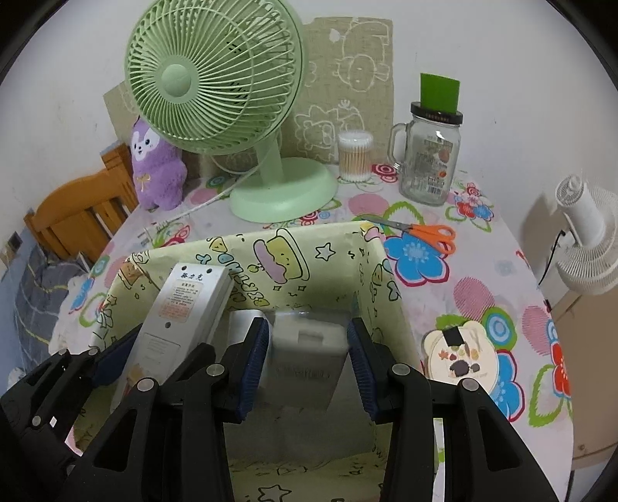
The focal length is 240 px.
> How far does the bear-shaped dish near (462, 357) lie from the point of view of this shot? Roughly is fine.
16 cm
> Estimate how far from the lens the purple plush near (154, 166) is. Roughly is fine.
34 cm
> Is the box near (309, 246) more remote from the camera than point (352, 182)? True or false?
false
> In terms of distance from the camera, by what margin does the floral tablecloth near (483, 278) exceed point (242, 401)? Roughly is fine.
15 cm
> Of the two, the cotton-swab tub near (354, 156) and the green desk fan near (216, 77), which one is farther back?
the cotton-swab tub
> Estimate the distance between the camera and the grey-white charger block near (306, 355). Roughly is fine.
11 cm
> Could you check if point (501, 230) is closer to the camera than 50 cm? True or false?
true
